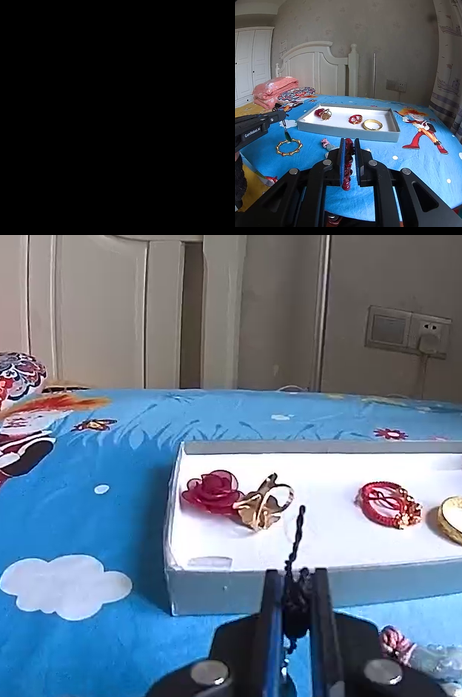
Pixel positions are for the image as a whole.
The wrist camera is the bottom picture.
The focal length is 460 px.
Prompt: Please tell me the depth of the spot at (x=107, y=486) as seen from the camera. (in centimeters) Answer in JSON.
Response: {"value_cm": 37.6}

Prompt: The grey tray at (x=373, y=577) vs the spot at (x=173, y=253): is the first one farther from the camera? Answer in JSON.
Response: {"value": false}

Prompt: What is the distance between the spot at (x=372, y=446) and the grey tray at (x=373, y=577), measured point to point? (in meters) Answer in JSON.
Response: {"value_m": 0.178}

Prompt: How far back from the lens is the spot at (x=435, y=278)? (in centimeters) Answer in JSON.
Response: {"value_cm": 80.1}

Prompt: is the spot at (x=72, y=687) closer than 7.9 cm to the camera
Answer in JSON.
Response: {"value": false}

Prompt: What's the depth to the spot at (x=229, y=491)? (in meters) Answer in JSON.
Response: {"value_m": 0.325}

